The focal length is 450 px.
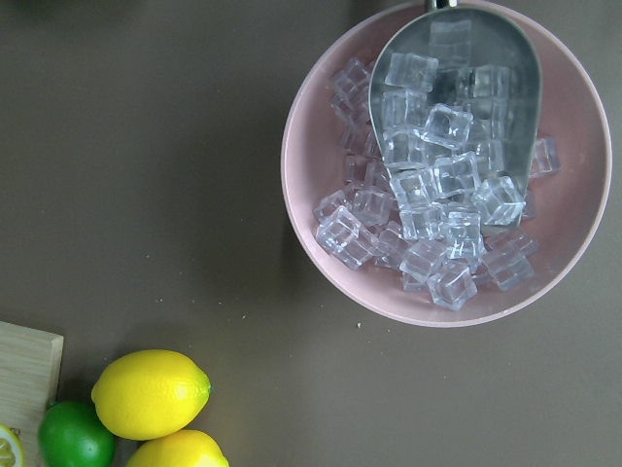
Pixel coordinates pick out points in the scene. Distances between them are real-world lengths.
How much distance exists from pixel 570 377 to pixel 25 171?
499mm

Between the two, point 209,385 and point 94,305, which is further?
point 94,305

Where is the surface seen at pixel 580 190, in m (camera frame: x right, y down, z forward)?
(0.176, -0.027, 0.294)

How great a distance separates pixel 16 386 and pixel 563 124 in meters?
0.480

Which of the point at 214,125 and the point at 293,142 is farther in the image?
the point at 214,125

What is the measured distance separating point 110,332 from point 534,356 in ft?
1.201

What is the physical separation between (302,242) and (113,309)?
8.36 inches

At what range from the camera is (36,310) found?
40.0 centimetres

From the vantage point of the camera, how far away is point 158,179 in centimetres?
38.6

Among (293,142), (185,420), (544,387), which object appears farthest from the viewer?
(544,387)

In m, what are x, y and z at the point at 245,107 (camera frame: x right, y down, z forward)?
(-0.056, -0.105, 0.377)

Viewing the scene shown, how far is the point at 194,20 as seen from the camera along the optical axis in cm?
37.5

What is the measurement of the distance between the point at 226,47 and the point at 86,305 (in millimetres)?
254

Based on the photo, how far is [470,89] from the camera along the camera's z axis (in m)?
0.280

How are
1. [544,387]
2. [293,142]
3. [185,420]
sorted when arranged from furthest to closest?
1. [544,387]
2. [185,420]
3. [293,142]

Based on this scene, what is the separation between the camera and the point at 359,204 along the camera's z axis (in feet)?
1.069

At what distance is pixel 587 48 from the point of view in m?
0.358

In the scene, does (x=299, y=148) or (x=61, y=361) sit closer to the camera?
(x=299, y=148)

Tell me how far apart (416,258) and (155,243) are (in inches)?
8.79

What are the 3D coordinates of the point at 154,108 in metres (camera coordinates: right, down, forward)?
(-0.134, -0.105, 0.382)

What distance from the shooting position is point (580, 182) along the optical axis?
29.6 centimetres

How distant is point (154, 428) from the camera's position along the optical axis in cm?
34.1

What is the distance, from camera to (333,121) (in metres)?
0.339
